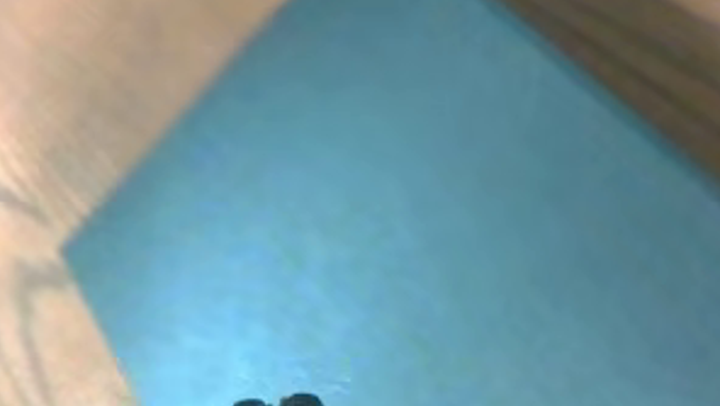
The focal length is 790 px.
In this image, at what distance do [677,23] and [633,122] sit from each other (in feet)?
0.339

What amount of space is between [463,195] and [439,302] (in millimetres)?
32

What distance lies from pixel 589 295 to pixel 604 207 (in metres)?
0.024

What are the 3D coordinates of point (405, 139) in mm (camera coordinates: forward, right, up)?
(249, 13, 20)

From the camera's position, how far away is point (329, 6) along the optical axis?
0.892 feet

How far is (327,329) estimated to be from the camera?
247mm

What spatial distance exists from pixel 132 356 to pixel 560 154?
16.2 cm

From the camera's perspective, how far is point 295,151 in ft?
0.870

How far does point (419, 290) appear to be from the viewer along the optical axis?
0.775ft

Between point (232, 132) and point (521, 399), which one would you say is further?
point (232, 132)

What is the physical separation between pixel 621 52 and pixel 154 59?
0.235m

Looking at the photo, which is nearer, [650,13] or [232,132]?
[232,132]

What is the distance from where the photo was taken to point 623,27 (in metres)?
0.313

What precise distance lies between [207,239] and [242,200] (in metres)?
0.019

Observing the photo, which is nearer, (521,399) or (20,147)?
(521,399)

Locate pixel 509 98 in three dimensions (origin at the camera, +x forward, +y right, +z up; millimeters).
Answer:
(237, 43, 31)

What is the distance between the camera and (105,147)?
1.374 feet

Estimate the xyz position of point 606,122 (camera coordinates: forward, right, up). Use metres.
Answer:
(0.224, 0.066, 0.022)

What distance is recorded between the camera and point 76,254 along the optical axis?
0.985 ft

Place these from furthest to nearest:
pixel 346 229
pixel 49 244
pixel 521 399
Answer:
pixel 49 244 > pixel 346 229 > pixel 521 399

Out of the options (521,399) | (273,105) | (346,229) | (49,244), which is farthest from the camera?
(49,244)

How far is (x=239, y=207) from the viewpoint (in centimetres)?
27.1

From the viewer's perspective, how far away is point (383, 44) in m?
0.259
